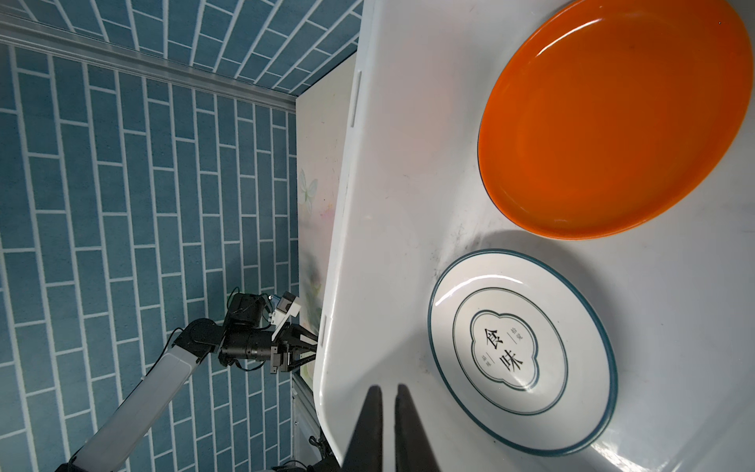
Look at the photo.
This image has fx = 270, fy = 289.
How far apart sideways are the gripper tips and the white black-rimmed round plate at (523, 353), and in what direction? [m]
From here, 0.137 m to the right.
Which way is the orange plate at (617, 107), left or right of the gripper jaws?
For the orange plate at (617, 107), it's right.
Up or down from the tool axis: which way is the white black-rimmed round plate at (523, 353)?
Move down.
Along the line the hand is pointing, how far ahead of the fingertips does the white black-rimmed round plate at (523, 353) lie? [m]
That'd be 0.124 m.
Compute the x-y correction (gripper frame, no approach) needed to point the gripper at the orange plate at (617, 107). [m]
Shift 0.157 m to the right and 0.086 m up.
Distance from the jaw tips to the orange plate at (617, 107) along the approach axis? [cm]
I'd say 13.3 cm.
